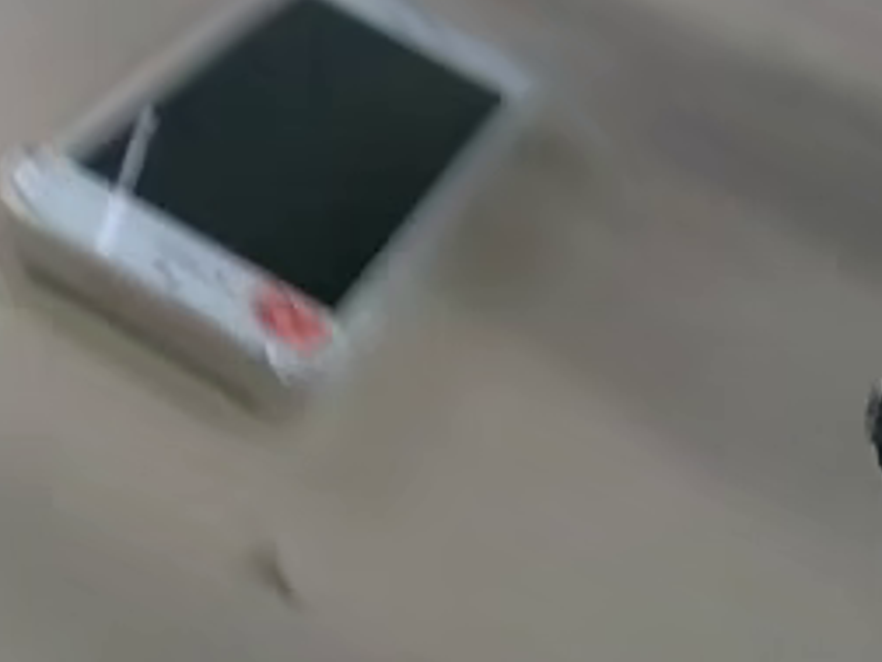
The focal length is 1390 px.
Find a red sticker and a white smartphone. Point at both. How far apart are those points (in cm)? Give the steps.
Red sticker: at (281, 309), depth ≈ 20.4 cm
White smartphone: at (243, 208), depth ≈ 21.9 cm
Offset across the image ≈ 1.8 cm
Depth offset = 21.9 − 20.4 = 1.5 cm
Straight-line distance = √(offset across the image² + depth offset²) = √(1.8² + 1.5²) = 2.3 cm
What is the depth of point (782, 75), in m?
0.332
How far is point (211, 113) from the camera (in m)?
0.235
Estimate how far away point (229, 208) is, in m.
0.218
